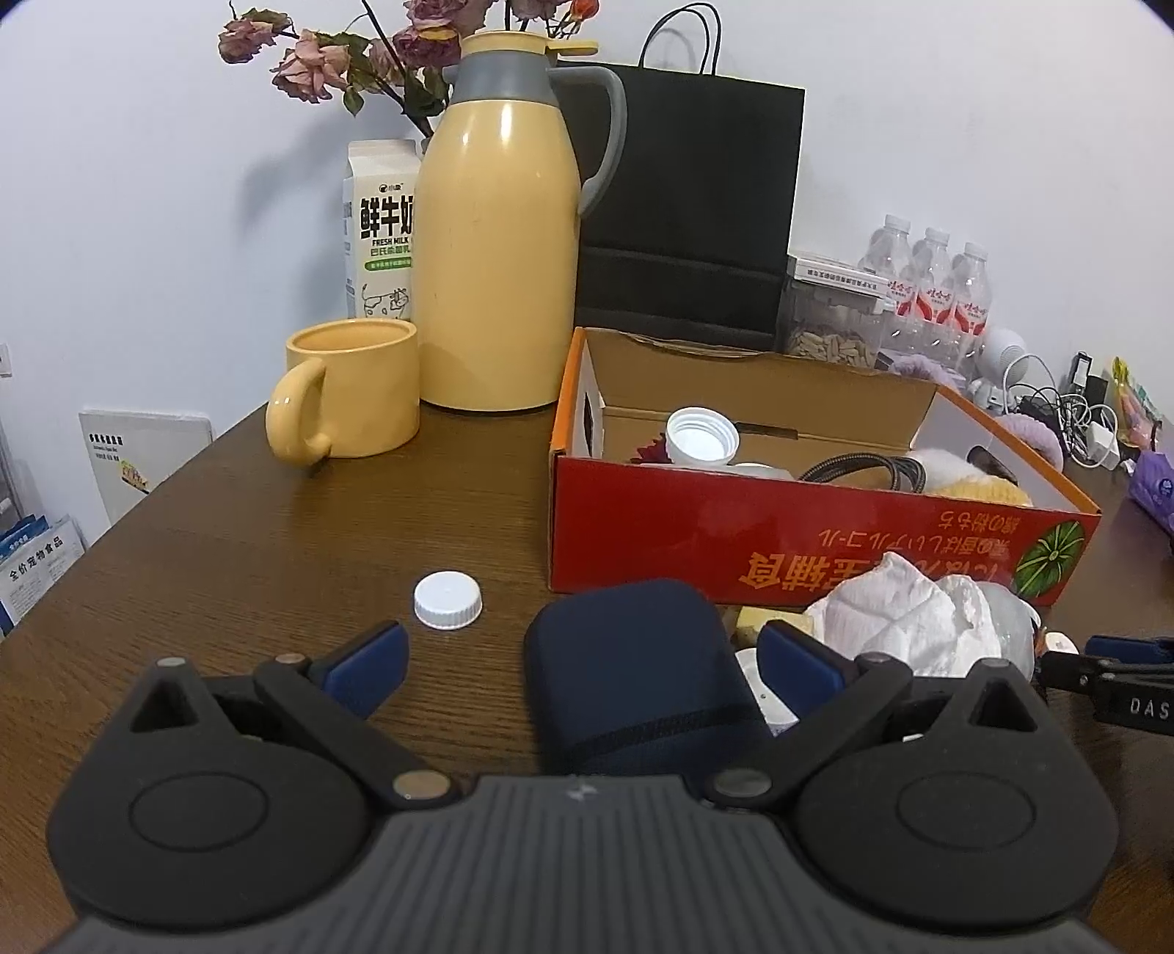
Suppose the image is mirrored across its horizontal midline. Is the mug then left or right of centre? -> left
When grasped by the same hand, would the white cap at [447, 599] stick out further from the fingers than the yellow flask? -> no
If someone wrongly assumed the mug and the white cap at [447, 599] were equally far from the camera, would they underestimate or overestimate how big the mug is compared with the white cap at [447, 599]? -> underestimate
Suppose someone insists the white cap at [447, 599] is not farther from the camera than the mug. Are they wrong or right? -> right
